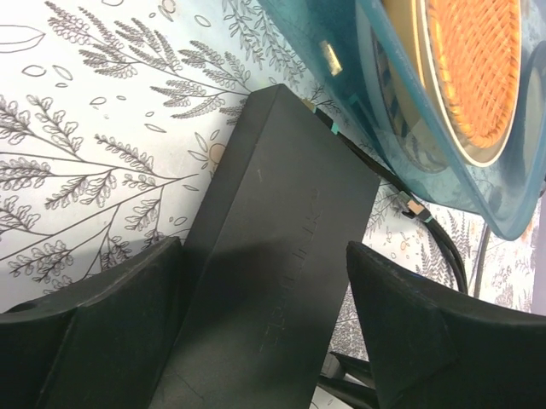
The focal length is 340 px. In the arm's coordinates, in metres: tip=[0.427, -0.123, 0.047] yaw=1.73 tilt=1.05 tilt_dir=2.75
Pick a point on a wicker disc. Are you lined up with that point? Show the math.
Wicker disc: at (474, 34)
Going straight down, the gripper lands at: (260, 247)
Error right in the image ~ 0.195 m
Error up in the image ~ 0.147 m
Image right, in the arm's axes = (cos(yaw), sin(yaw)) = (cos(1.73), sin(1.73)) = (-0.159, 0.987)
Image up, in the arm's axes = (-sin(yaw), cos(yaw)) = (-0.987, -0.159)
Move = error right * image right + error up * image up = 0.195 * (-0.159, 0.987) + 0.147 * (-0.987, -0.159) = (-0.176, 0.169) m
New position = tip + move = (0.427, -0.123) + (-0.176, 0.169) = (0.251, 0.046) m
Distance to move = sqrt((-0.176)**2 + 0.169**2) = 0.244 m
Lined up (within 0.02 m)? 0.244 >= 0.02, so no
